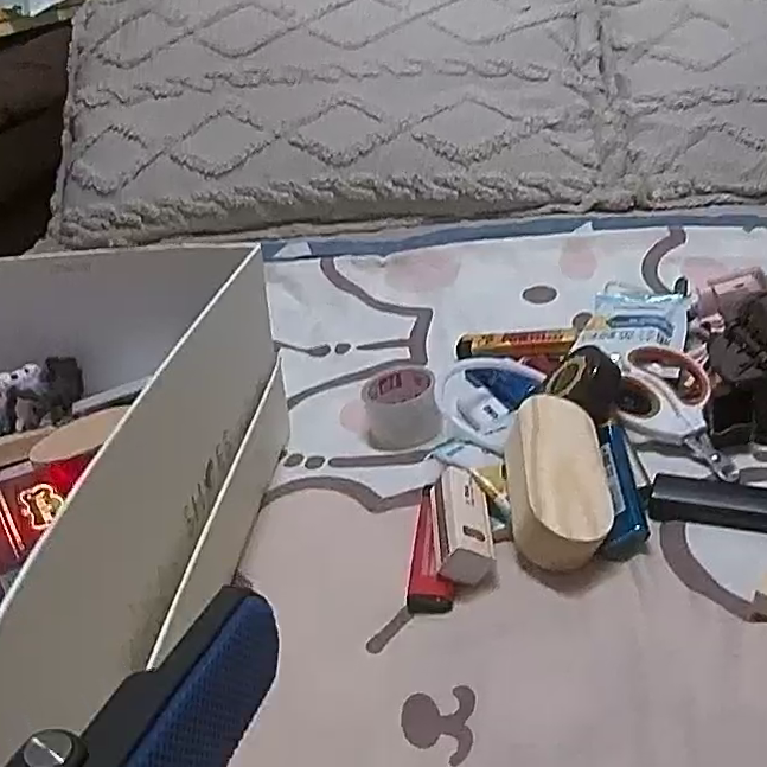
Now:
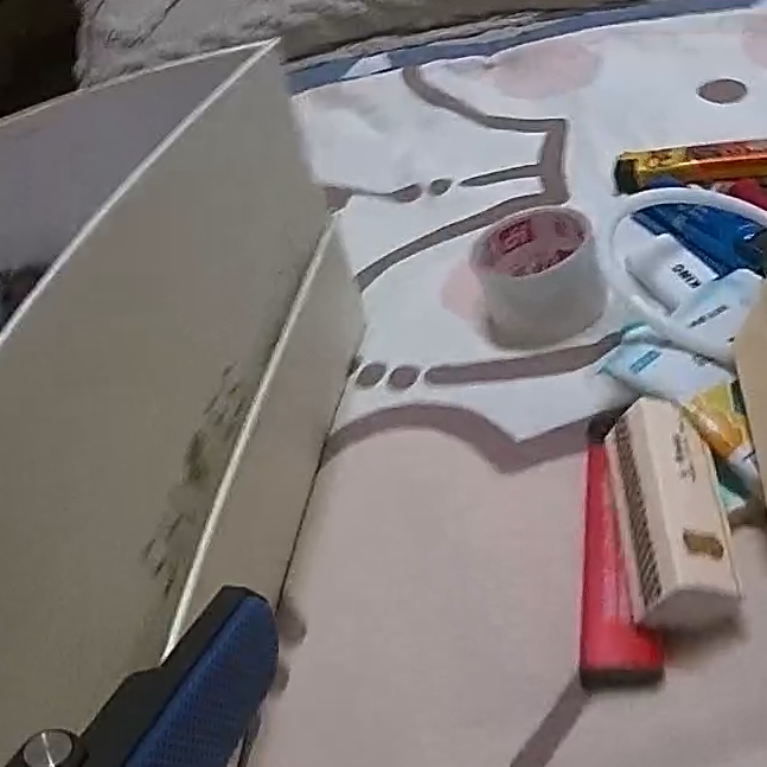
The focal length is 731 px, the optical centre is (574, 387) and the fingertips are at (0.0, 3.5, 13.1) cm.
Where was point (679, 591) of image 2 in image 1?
[456, 551]
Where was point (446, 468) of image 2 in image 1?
[338, 509]
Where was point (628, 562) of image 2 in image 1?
[436, 547]
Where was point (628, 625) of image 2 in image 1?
[433, 576]
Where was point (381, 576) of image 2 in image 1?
[297, 562]
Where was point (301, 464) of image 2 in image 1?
[250, 508]
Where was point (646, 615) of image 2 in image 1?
[441, 569]
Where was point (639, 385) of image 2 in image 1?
[449, 462]
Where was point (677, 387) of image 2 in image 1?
[470, 462]
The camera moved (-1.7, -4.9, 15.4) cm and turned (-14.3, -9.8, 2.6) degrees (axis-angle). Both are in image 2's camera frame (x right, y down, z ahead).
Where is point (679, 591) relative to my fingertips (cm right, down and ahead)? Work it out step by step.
Same point in image 1: (456, 551)
Lens distortion: small
With the camera's turn undone = (456, 551) rotated by (14.3, 9.8, -2.6) degrees = (587, 367)
Disparity in y = 367 - 591 = -224 px
Pixels from centre = 367 - 387 = -20 px
Depth = (focal length * move down - pixels from centre * move ahead) / disparity = (731 * (-4.9) - (-20) * 15.4) / (-224) = (-3581.9 - (-308)) / (-224) = -3273.9 / (-224) = 14.6 cm
Right of the camera: about 2.2 cm
Down from the camera: about 4.2 cm
Offset = (right, down, depth) - fingertips = (2.2, 4.2, 14.6) - (0.0, 3.5, 13.1) = (2.2, 0.7, 1.5) cm
Would closing now pinch that exact spot? maybe
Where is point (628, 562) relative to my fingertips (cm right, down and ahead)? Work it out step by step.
Same point in image 1: (436, 547)
Lens distortion: small
With the camera's turn undone = (436, 547) rotated by (14.3, 9.8, -2.6) degrees = (568, 364)
Disparity in y = 364 - 562 = -198 px
Pixels from centre = 364 - 387 = -23 px
Depth = (focal length * move down - pixels from centre * move ahead) / disparity = (731 * (-4.9) - (-23) * 15.4) / (-198) = (-3581.9 - (-354.2)) / (-198) = -3227.7 / (-198) = 16.3 cm
Right of the camera = (x - centre x) * depth / focal length = (628 - 574) * 16.3 / 731 = 1.2 cm
Down from the camera = (y - centre y) * depth / focal length = (562 - 387) * 16.3 / 731 = 3.9 cm
Offset = (right, down, depth) - fingertips = (1.2, 3.9, 16.3) - (0.0, 3.5, 13.1) = (1.2, 0.4, 3.2) cm
Would closing now pinch that exact spot? no
